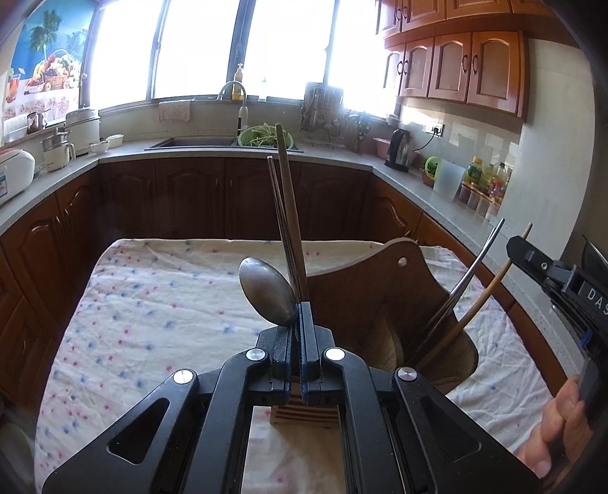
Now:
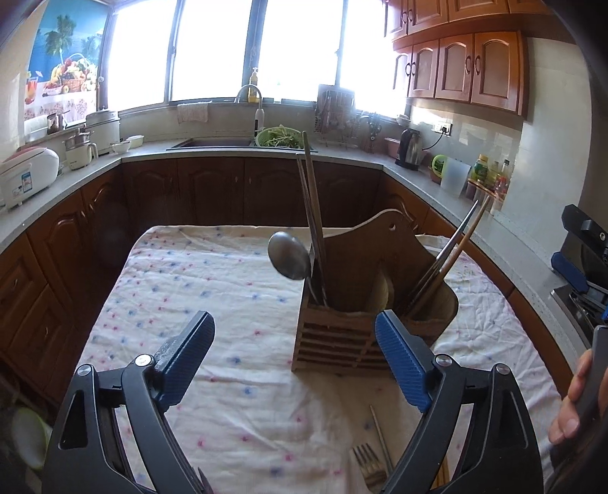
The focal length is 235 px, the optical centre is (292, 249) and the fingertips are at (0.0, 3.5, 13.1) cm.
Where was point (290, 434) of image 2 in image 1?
out of view
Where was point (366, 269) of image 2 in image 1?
[365, 311]
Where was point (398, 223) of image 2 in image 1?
[409, 257]
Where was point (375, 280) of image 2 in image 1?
[375, 323]
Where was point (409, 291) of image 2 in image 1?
[414, 334]
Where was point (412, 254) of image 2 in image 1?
[423, 292]
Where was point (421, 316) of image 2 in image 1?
[432, 371]
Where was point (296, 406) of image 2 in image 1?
[276, 465]
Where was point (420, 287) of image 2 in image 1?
[429, 329]
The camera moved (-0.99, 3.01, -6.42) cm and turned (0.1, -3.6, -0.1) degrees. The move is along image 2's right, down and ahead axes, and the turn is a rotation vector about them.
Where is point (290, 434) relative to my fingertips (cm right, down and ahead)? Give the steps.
In image 1: out of view, so can't triangulate
Depth by eye: about 18.3 cm
Right of the camera: about -0.2 cm
Down from the camera: about 18.8 cm
Offset = (right, down, depth) - fingertips = (-0.2, 18.8, 18.3) - (0.0, 3.5, 13.1) = (-0.2, 15.3, 5.2) cm
Would the fingertips close on that exact spot? no
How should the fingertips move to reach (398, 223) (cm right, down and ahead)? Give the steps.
In image 1: (409, 257)
Lens distortion: too large to triangulate
Depth by eye: about 20.6 cm
Right of the camera: about 10.0 cm
Down from the camera: about -2.5 cm
Offset = (right, down, depth) - fingertips = (10.0, -2.5, 20.6) - (0.0, 3.5, 13.1) = (10.0, -6.0, 7.5) cm
Would the fingertips close on that exact spot? no
